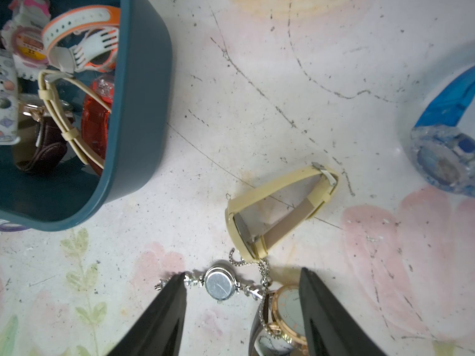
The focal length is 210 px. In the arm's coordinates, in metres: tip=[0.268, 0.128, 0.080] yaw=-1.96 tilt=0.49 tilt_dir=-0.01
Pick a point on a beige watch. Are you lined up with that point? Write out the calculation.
Beige watch: at (257, 246)
Where the gripper would land: (256, 245)
Gap right in the image ≈ 0.001 m
Gap up in the image ≈ -0.002 m
Image right, in the arm's axes = (cos(yaw), sin(yaw)) = (cos(-1.96), sin(-1.96)) = (-0.379, -0.925)
Image up, in the arm's axes = (-sin(yaw), cos(yaw)) = (0.925, -0.379)
Move = gap right · image right + gap up · image up = 0.001 · (-0.379, -0.925) + (-0.002) · (0.925, -0.379) = (-0.002, 0.000) m
Goal = tip + move = (0.268, 0.128) + (-0.002, 0.000) = (0.266, 0.128) m
Length of the move = √((-0.002)² + 0.000²) = 0.002 m
Lined up (within 0.02 m)? 0.002 < 0.02, so yes
